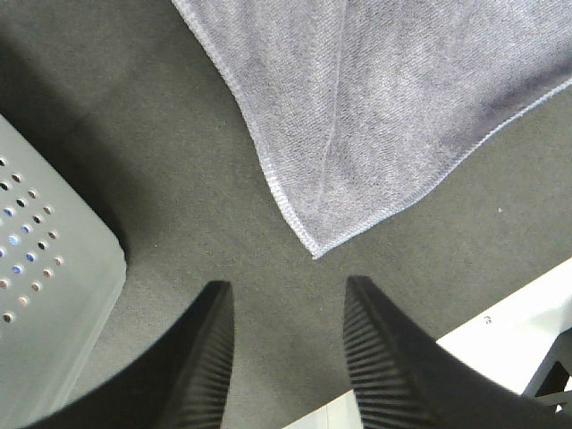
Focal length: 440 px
How far is the towel seen at (376, 107) from where the picture was taken?
a. 1.122 meters
b. 0.511 meters
c. 0.233 meters
c
Tell me the distance from the viewpoint to the point at (258, 221).
a. 0.386 meters
b. 0.269 meters
c. 0.130 meters
d. 0.187 meters
b
What's the depth of the point at (163, 249) in this frame?
a. 0.281 meters
b. 0.200 meters
a
Give me the range from the camera to the point at (164, 118).
a. 0.478 meters
b. 0.246 meters
c. 0.127 meters
b
Given 0.6 meters, is the point at (411, 273) nearer the camera than that?
a. Yes
b. No
a
Depth order question: does the point at (223, 402) come after the point at (59, 98) going away from the camera?
a. Yes
b. No
b
What's the distance to the point at (271, 313) from the camera position?
a. 0.854 meters
b. 0.297 meters
c. 1.449 meters
d. 0.503 meters
b
